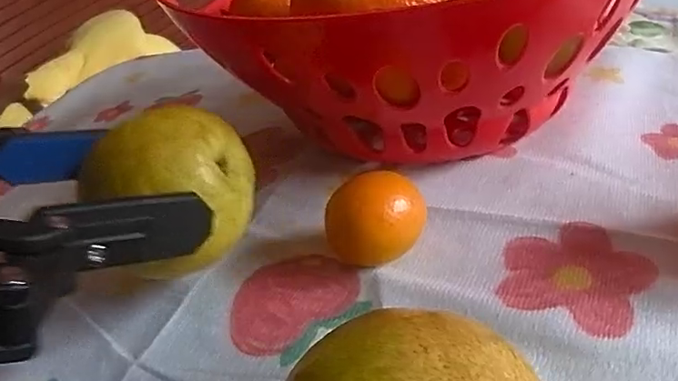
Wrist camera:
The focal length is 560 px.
Query: Exceeds 3 inches in width: the small tangerine near <377, 218>?
Result: no
Query: What distance separates the basket near <245, 32> from the small tangerine near <377, 218>? No need to be exact. Write numbers in words.
Result: three inches
